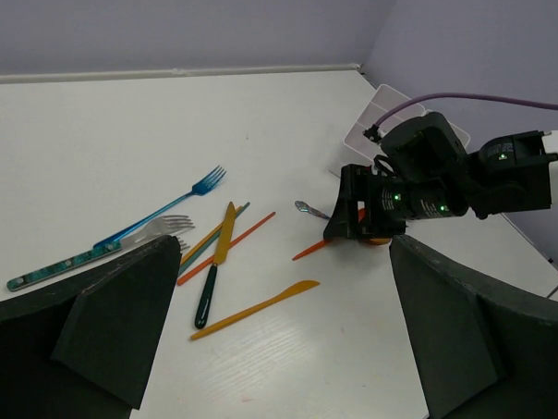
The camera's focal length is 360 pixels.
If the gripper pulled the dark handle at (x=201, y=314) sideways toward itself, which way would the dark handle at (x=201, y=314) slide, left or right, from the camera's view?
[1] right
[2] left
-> [1] right
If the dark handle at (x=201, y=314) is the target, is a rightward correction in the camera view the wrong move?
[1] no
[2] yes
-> [2] yes
